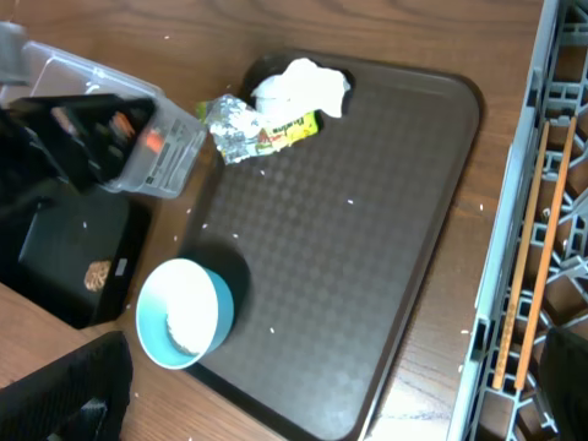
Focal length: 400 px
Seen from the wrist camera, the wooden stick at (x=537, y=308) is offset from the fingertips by 16.4cm right.
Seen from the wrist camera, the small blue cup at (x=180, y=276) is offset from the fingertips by 18.9cm left.
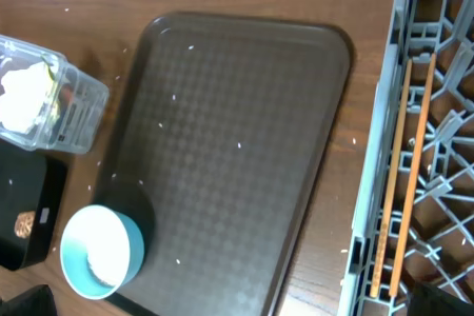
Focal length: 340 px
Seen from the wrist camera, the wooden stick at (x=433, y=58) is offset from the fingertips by 19.2cm right.
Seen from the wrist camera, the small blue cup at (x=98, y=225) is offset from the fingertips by 19.0cm left.
